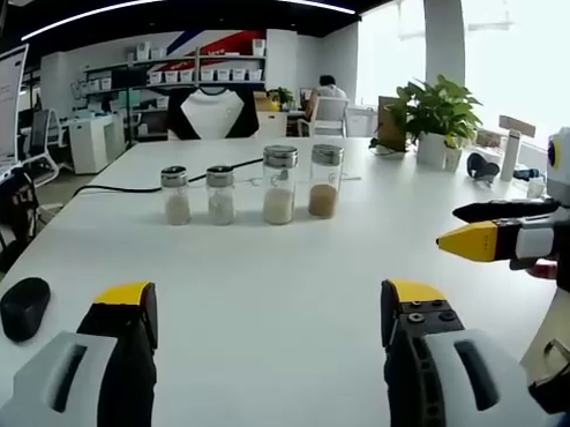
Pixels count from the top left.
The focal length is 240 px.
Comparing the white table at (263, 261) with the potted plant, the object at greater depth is the potted plant.
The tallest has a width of 53 mm.
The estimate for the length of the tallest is 134 mm.
